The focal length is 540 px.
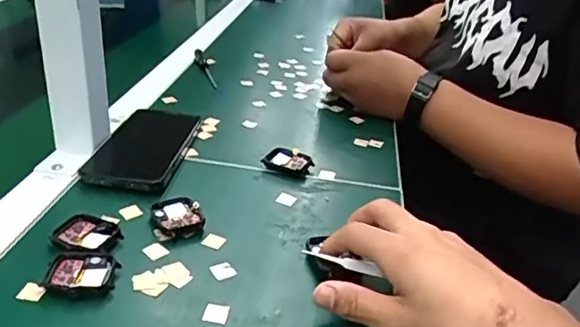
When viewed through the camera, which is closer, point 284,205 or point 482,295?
point 482,295

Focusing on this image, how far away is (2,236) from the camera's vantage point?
40.2 cm

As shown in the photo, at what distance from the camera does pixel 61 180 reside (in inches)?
19.08

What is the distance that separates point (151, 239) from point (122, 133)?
0.582 feet

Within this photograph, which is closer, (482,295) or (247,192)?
(482,295)

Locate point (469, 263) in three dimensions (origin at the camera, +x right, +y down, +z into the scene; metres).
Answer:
(0.111, 0.062, 0.335)

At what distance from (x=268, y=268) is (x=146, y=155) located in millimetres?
211

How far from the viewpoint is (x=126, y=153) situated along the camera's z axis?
548mm

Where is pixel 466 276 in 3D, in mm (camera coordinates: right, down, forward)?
(105, 68, 324)

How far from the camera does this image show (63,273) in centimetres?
37.2

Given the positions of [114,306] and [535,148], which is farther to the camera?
[535,148]

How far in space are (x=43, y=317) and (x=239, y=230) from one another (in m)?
0.158

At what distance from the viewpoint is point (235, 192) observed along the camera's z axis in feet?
1.605

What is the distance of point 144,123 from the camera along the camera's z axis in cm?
58.0

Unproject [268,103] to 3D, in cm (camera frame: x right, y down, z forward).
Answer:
(-2.8, -7.7, 69.6)

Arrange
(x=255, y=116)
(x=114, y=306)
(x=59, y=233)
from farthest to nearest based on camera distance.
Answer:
(x=255, y=116)
(x=59, y=233)
(x=114, y=306)

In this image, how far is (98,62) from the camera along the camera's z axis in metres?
0.501

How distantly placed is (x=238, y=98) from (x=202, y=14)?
84.24 inches

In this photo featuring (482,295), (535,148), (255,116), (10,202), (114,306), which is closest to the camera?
(482,295)

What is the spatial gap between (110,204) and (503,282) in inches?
12.35

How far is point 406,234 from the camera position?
350 mm

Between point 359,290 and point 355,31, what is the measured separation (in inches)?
17.75

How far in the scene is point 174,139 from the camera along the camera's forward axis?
0.563 m
